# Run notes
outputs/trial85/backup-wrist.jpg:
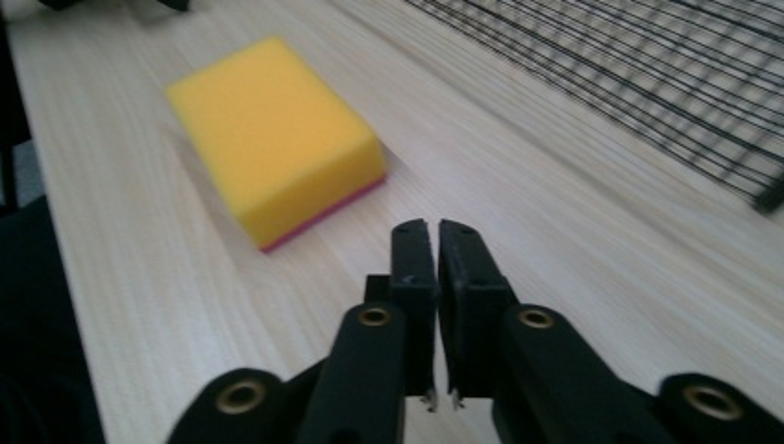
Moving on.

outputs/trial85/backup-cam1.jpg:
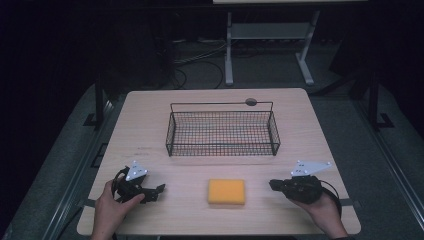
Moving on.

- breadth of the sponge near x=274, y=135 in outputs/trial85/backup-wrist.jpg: 69 mm.
